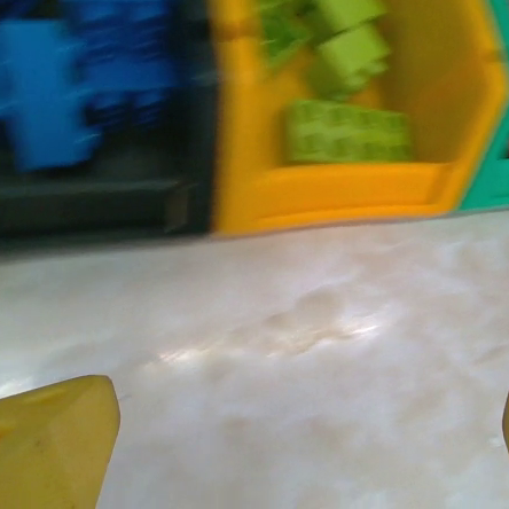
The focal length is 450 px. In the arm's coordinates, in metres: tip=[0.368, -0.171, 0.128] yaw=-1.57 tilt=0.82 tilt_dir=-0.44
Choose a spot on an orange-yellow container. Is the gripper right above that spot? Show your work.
Orange-yellow container: pixel (448, 79)
Spot straight below the gripper: (200, 381)
Gap right in the picture ≈ 0.092 m
Gap up in the picture ≈ 0.135 m
Picture right, in the arm's axes = (cos(yaw), sin(yaw)) = (cos(-1.57), sin(-1.57)) = (0.001, -1.000)
Picture up, in the arm's axes = (-sin(yaw), cos(yaw)) = (1.000, 0.001)
Move = gap right × picture right + gap up × picture up = 0.092 × (0.001, -1.000) + 0.135 × (1.000, 0.001) = (0.135, -0.092) m
Goal = tip + move = (0.368, -0.171) + (0.135, -0.092) = (0.503, -0.263) m
Distance to move = √(0.135² + (-0.092)²) = 0.163 m
Lined up (within 0.02 m)? 0.163 ≥ 0.02, so no
